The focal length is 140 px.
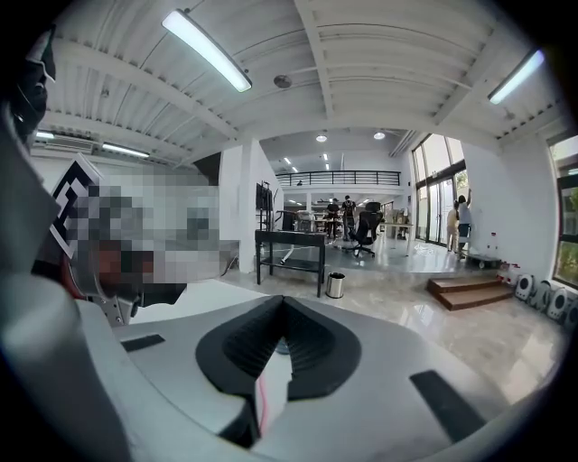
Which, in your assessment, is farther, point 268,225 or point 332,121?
point 268,225

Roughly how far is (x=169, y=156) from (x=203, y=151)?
4.294ft

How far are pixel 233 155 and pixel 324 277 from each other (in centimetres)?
310.5

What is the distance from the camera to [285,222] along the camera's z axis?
446.8 cm

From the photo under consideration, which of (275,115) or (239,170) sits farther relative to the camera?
(239,170)

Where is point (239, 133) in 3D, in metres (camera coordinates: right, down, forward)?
(-0.869, -1.816, 2.168)

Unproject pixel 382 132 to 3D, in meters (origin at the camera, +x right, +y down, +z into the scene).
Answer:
(3.646, -3.730, 3.892)

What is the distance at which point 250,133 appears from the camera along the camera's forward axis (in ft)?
6.876

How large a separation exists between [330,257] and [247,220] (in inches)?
65.36

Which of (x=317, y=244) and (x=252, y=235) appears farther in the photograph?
(x=252, y=235)

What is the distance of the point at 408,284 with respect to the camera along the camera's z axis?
157.3cm

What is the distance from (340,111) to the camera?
1573 mm

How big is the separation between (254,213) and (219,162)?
1845mm

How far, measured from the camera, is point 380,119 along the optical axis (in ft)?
4.668

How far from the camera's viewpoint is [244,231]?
227.9cm

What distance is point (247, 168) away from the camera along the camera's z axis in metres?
2.152

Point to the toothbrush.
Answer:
[264, 400]

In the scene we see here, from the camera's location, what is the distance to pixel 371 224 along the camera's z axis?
2.284 meters
